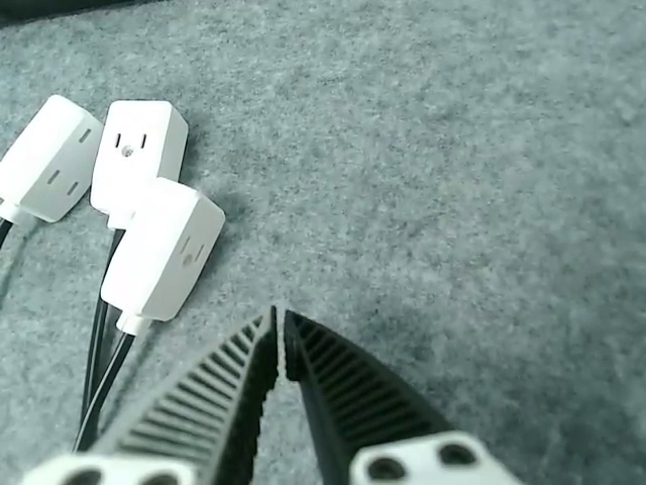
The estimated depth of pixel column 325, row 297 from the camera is 17.3 centimeters.
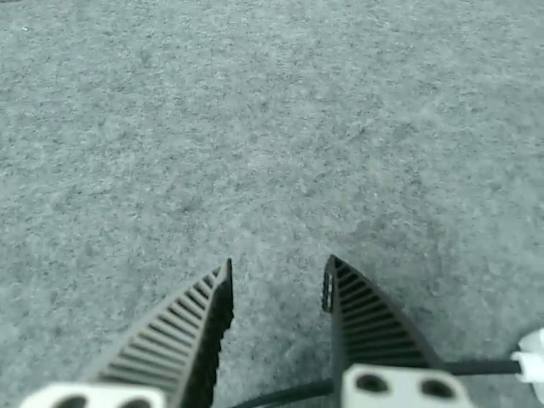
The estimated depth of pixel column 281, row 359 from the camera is 17.4 centimeters.
